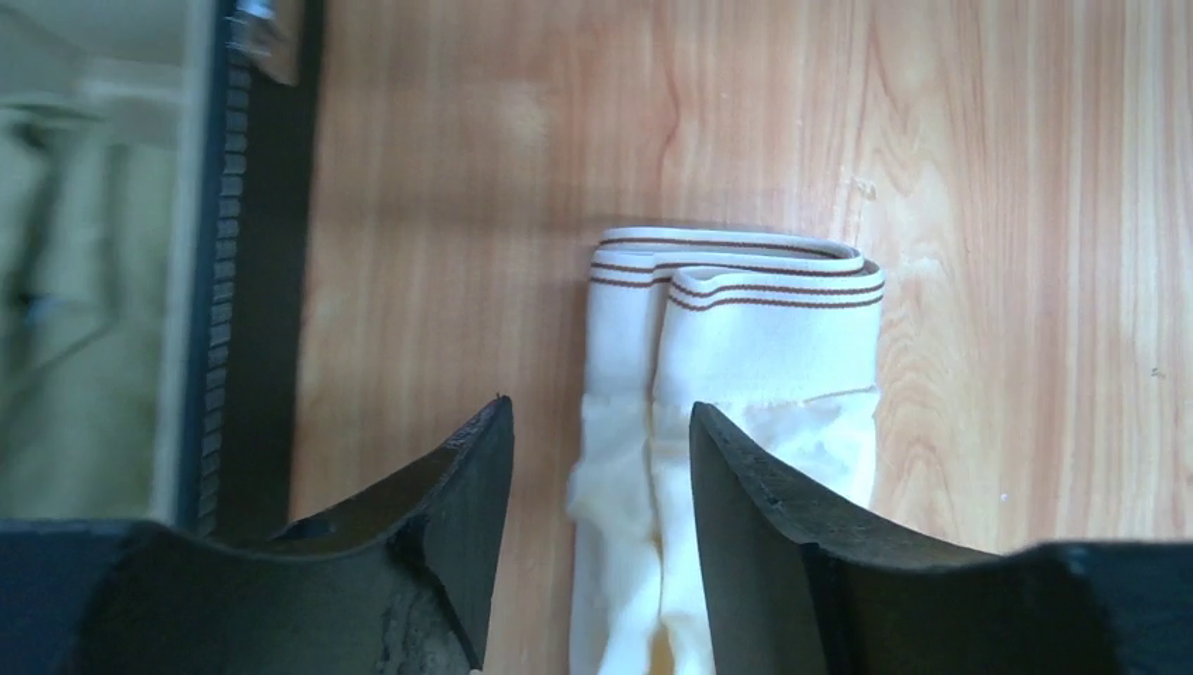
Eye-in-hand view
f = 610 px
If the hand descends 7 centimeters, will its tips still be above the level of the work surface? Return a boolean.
False
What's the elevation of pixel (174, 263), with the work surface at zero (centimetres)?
Roughly 4.8 centimeters
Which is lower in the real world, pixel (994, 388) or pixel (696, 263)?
Pixel (994, 388)
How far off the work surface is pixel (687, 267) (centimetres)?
Roughly 3.4 centimeters
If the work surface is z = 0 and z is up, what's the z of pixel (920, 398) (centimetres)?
Roughly 0.0 centimeters
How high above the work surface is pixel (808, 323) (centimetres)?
Roughly 3.5 centimeters
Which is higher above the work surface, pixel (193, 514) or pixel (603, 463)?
Pixel (193, 514)
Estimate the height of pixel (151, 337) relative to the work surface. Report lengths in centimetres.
Roughly 4.5 centimeters
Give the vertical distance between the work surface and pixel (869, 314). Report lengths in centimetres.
Roughly 3.3 centimeters
